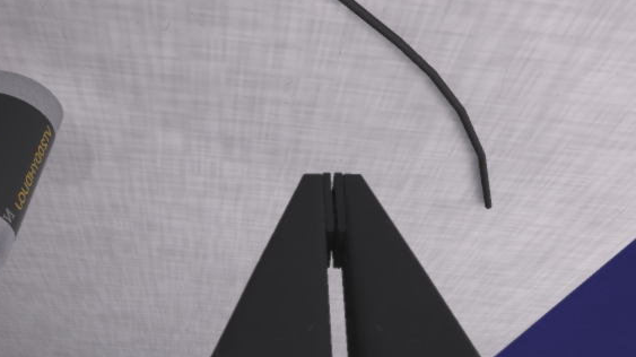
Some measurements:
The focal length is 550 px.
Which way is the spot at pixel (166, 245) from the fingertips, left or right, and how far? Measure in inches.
3.7 in to the left
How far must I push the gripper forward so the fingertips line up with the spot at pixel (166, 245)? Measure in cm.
13.8 cm
